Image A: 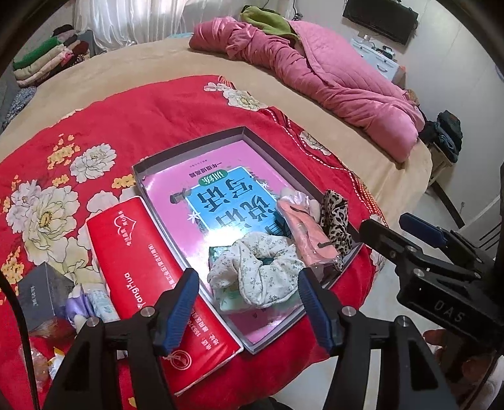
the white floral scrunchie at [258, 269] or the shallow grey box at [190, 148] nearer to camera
the white floral scrunchie

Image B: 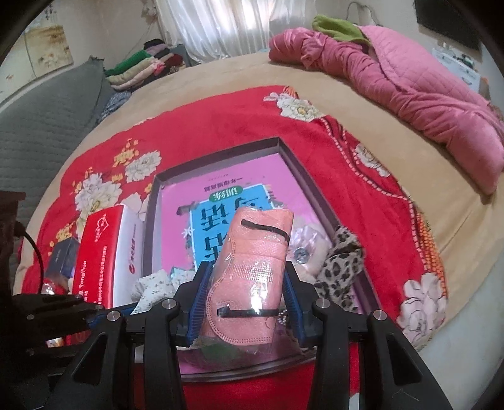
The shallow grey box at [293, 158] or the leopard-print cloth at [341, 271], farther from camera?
the shallow grey box

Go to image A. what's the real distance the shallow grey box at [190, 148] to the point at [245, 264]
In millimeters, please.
242 mm

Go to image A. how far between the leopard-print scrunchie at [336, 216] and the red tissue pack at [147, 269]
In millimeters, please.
216 mm

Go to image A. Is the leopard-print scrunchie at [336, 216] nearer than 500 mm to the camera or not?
yes

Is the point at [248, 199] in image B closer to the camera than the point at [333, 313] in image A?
no

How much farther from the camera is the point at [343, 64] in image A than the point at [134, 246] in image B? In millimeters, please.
390 mm

